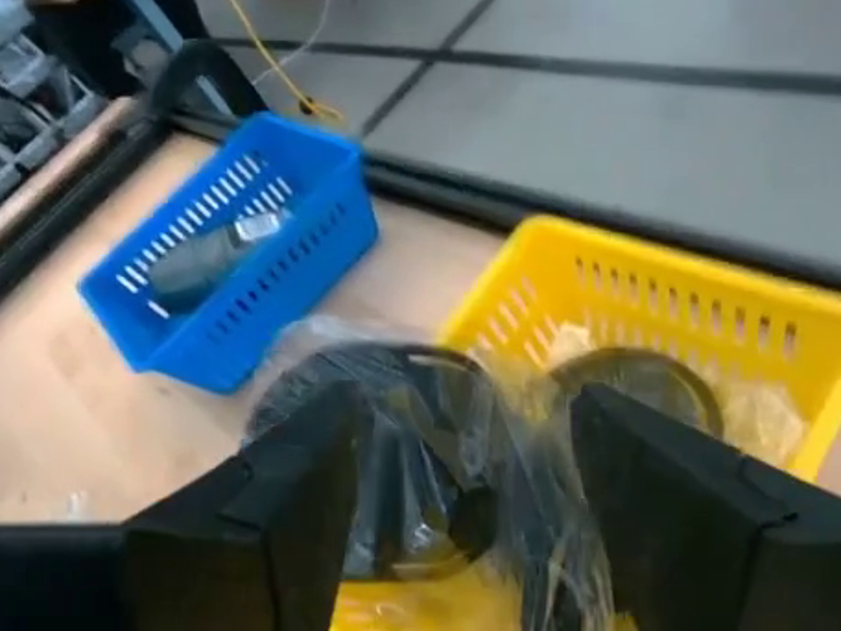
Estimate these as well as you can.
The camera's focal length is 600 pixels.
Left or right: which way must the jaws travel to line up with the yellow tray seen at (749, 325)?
right
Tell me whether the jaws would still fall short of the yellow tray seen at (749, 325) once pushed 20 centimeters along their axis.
no
